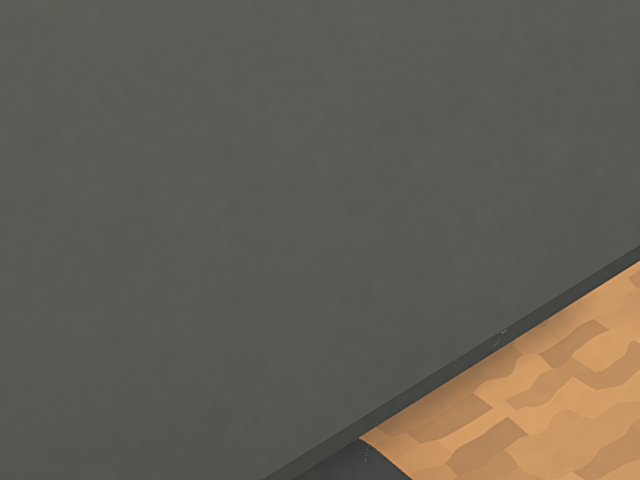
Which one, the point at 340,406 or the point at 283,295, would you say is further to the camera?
the point at 340,406

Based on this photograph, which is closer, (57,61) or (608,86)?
(57,61)

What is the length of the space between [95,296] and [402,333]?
15.8cm

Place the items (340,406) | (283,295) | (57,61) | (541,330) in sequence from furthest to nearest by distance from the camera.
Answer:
1. (541,330)
2. (340,406)
3. (283,295)
4. (57,61)

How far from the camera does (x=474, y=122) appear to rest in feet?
1.805

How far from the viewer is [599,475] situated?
747 millimetres

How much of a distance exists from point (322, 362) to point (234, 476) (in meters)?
0.051

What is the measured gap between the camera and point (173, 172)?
45.9 centimetres

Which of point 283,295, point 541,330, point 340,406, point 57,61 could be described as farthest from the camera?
point 541,330

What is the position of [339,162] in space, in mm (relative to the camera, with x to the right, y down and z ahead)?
(6, -25, 510)

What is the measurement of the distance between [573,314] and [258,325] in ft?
1.131

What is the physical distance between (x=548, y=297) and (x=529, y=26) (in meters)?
0.146

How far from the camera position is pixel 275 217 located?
1.647 feet

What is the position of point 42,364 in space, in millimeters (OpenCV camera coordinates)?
(-81, 36, 463)

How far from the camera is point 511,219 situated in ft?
1.967

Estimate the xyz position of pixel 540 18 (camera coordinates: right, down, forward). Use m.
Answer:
(0.076, -0.076, 0.545)

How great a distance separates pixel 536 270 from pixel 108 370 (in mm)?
212

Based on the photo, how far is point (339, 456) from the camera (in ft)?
2.426

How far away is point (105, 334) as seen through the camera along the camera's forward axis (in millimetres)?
475

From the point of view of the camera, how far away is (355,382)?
1.915 ft

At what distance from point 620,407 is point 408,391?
0.204 meters

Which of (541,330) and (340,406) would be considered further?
(541,330)

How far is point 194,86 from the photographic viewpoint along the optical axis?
17.60 inches
